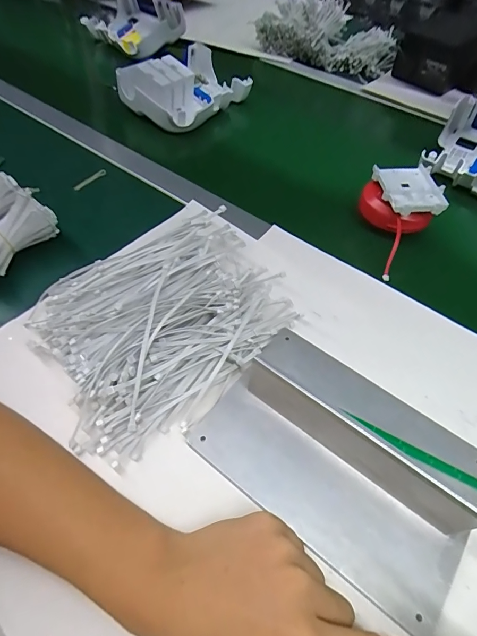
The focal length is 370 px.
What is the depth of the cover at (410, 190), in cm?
43.4
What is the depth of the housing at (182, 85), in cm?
60.8
